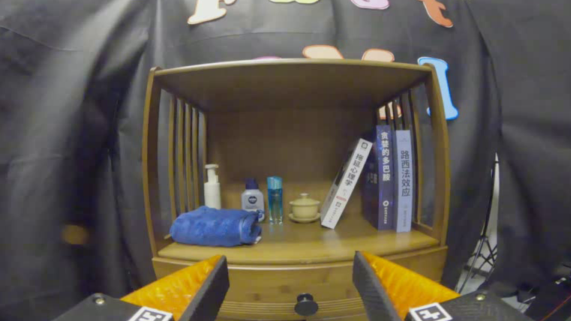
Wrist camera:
### Give the depth of the point at column 125, row 109 relative to the camera. Reply in plain English.
In camera coordinates, the point at column 125, row 109 has a depth of 73.5 cm.

### camera to the rolled blue towel near column 216, row 226 distance pls
Reply in plain English.
Along the camera's viewing axis, the rolled blue towel near column 216, row 226 is 43.7 cm out.

### Which has the larger depth value, the point at column 97, row 106 or the closed wooden drawer near column 287, row 289? Reply in plain English.
Looking at the point at column 97, row 106 and the closed wooden drawer near column 287, row 289, the one further back is the point at column 97, row 106.

### From the camera, how far is the point at column 199, row 104? Reply in plain English.
The scene depth at the point at column 199, row 104 is 61.7 cm.

### What is the depth value of the point at column 462, row 299? Reply in plain English.
The point at column 462, row 299 has a depth from the camera of 5.9 cm.

### Taking depth into account, what's the distance between the rolled blue towel near column 216, row 226 and the closed wooden drawer near column 287, row 289? Reply in plain English.
The Euclidean distance from the rolled blue towel near column 216, row 226 to the closed wooden drawer near column 287, row 289 measures 18.7 cm.

### Is the separation between the slatted wooden hutch near column 295, row 79 and the camera under 87 cm? Yes or no?
yes

### Which one's nearer, the white pump bottle near column 212, row 186 or the point at column 359, row 1? Reply in plain English.
Between the white pump bottle near column 212, row 186 and the point at column 359, row 1, the lens is nearest to the white pump bottle near column 212, row 186.

